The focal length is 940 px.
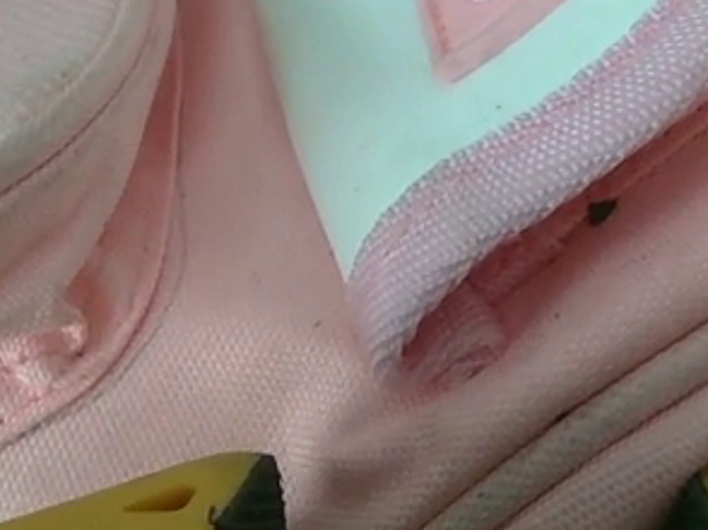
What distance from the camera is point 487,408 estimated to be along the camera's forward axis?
0.314 feet

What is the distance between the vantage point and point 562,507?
0.094m

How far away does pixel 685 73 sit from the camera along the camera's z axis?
0.082 metres

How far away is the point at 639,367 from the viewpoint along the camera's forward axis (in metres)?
0.091

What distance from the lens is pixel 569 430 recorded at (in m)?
0.094

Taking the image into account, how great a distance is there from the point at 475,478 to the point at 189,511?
0.098ft

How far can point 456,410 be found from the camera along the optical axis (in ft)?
0.319

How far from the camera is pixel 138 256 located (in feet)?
0.440

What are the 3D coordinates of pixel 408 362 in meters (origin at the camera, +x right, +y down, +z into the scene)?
(0.006, 0.010, 0.097)

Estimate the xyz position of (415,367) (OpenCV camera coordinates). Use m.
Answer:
(0.006, 0.010, 0.097)

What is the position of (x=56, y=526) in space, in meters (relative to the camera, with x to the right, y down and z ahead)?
(-0.023, 0.020, 0.080)

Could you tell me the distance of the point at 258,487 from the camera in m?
0.088

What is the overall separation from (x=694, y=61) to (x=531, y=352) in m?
0.033

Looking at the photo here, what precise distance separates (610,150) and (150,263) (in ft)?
0.231

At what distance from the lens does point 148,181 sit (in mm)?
140
